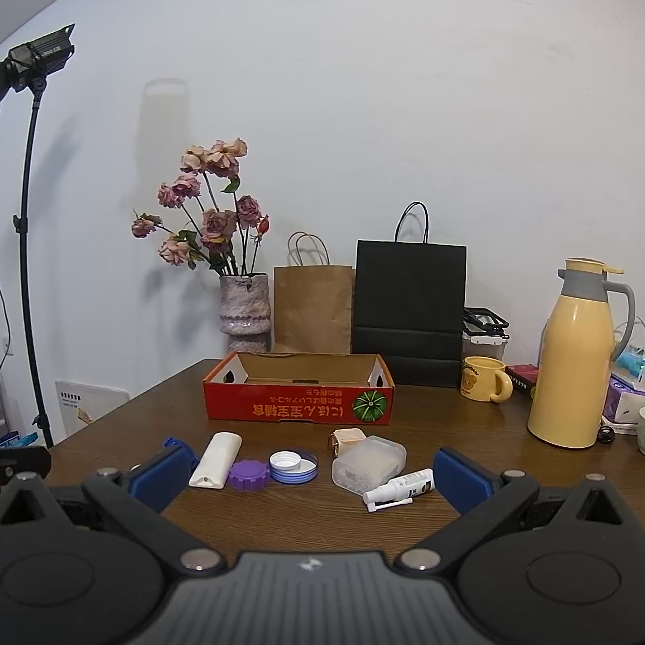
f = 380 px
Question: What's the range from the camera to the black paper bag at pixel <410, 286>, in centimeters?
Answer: About 80.8 centimetres

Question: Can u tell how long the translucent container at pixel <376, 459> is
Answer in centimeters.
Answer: About 9.9 centimetres

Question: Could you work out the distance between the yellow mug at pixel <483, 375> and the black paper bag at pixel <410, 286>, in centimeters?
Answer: About 25.3 centimetres

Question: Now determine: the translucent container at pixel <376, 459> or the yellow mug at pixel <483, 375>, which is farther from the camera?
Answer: The yellow mug

